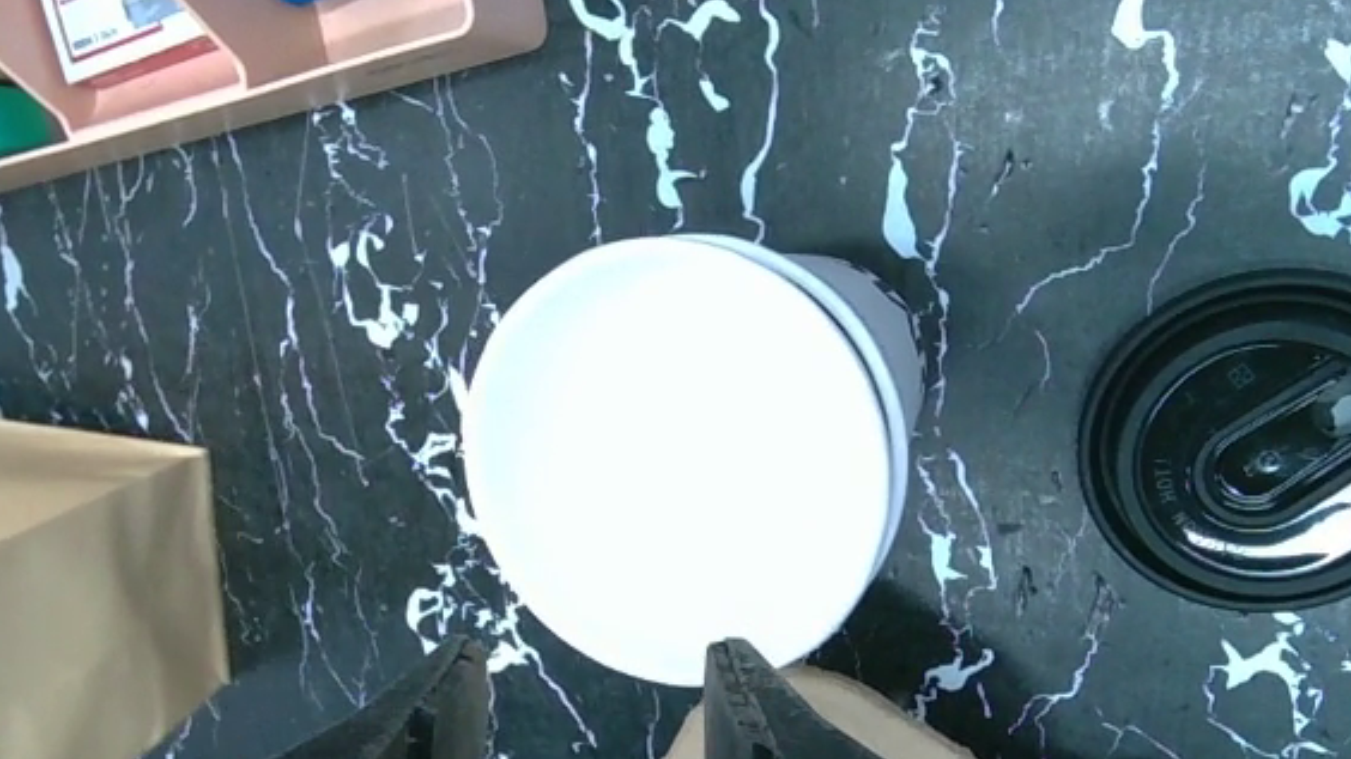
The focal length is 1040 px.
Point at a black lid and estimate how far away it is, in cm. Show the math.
Location: (1277, 446)
Endpoints: (1280, 271), (1280, 606)
Size in the image = 606 - 271 = 335 px
Real size ≈ 8.4 cm
Depth = focal length × real size / size in the image = 1040 × 8.4 / 335 = 26.1 cm
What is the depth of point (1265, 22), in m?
0.242
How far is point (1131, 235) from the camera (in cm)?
26.7
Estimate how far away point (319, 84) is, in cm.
31.4
